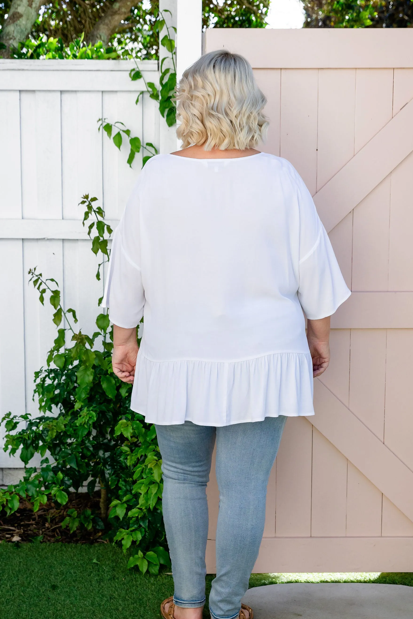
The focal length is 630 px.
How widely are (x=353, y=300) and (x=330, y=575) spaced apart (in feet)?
3.44

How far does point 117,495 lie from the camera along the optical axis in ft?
8.65

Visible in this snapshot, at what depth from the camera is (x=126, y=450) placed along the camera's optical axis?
2.40 m

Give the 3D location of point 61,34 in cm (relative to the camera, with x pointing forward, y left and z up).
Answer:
(589, 133, 253)

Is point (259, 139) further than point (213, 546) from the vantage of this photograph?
No

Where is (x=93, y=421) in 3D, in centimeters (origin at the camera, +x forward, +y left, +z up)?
(239, 43, -42)

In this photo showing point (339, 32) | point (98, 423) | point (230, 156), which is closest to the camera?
point (230, 156)

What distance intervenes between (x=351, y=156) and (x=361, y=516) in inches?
50.8

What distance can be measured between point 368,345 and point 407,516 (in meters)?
0.65

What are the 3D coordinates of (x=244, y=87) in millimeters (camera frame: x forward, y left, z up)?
(1599, -94, 556)

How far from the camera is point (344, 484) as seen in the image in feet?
7.54

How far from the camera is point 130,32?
6.21 meters

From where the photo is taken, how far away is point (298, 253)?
1.69m

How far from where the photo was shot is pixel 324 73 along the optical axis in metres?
2.15

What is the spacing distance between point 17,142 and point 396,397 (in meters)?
1.95

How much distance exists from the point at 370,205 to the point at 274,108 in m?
0.47

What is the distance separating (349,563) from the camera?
230 cm

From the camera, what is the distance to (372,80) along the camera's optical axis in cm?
216

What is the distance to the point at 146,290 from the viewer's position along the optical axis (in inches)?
68.4

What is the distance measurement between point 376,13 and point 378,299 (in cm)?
482

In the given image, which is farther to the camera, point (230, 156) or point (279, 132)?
point (279, 132)

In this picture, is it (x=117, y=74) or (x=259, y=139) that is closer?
(x=259, y=139)

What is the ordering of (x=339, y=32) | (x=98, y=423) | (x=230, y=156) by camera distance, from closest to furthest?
(x=230, y=156) → (x=339, y=32) → (x=98, y=423)
